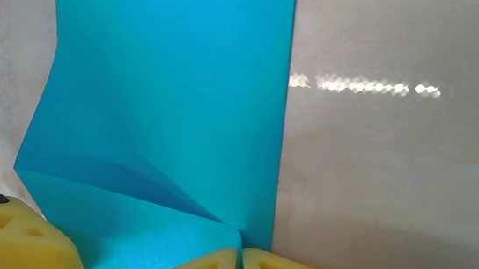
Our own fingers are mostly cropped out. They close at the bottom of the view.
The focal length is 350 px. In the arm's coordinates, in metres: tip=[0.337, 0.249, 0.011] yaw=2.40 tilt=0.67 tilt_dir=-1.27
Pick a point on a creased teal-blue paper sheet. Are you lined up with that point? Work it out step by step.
Creased teal-blue paper sheet: at (149, 154)
Spot straight below the gripper: (245, 261)
Gap right in the picture: about -0.034 m
Gap up in the picture: about 0.027 m
Picture right, in the arm's axes = (cos(yaw), sin(yaw)) = (cos(2.40), sin(2.40)) = (-0.737, 0.675)
Picture up, in the arm's axes = (-sin(yaw), cos(yaw)) = (-0.675, -0.737)
Move = gap right * picture right + gap up * picture up = -0.034 * (-0.737, 0.675) + 0.027 * (-0.675, -0.737) = (0.007, -0.043) m
Goal = tip + move = (0.337, 0.249) + (0.007, -0.043) = (0.344, 0.206) m
Distance to move = sqrt(0.007^2 + (-0.043)^2) = 0.044 m
Lined up (within 0.02 m)? 0.044 >= 0.02, so no
